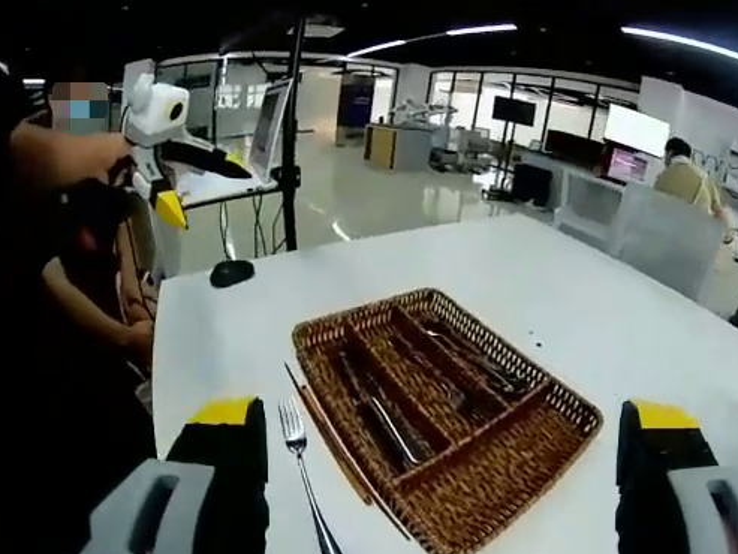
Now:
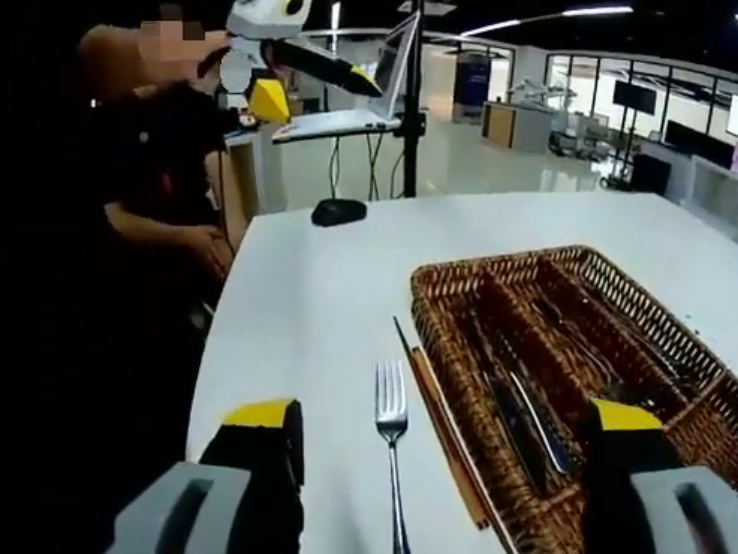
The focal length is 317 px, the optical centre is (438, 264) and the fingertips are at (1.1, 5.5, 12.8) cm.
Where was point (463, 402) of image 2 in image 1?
[336, 421]
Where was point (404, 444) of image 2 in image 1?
[306, 455]
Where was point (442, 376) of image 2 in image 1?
[323, 404]
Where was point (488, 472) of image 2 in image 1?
[363, 465]
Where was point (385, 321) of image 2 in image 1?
[278, 367]
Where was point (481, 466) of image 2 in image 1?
[359, 462]
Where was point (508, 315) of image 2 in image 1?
[366, 354]
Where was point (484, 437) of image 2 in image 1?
[356, 443]
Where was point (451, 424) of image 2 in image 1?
[335, 437]
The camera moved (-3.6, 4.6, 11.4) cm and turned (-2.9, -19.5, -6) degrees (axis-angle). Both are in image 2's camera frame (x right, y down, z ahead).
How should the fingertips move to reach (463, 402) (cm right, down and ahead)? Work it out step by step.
In image 1: (336, 421)
Lens distortion: too large to triangulate
Depth by eye ≈ 21.8 cm
Right of the camera ≈ 1.9 cm
Down from the camera ≈ 10.2 cm
From the fingertips = (right, down, depth) - fingertips = (1.9, 10.2, 21.8) - (1.1, 5.5, 12.8) = (0.8, 4.7, 9.0) cm
Between the fingers? no
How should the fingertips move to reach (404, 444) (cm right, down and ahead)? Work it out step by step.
In image 1: (306, 455)
Lens distortion: too large to triangulate
Depth by eye ≈ 21.7 cm
Right of the camera ≈ -2.6 cm
Down from the camera ≈ 14.1 cm
From the fingertips = (right, down, depth) - fingertips = (-2.6, 14.1, 21.7) - (1.1, 5.5, 12.8) = (-3.7, 8.6, 8.9) cm
Between the fingers? no
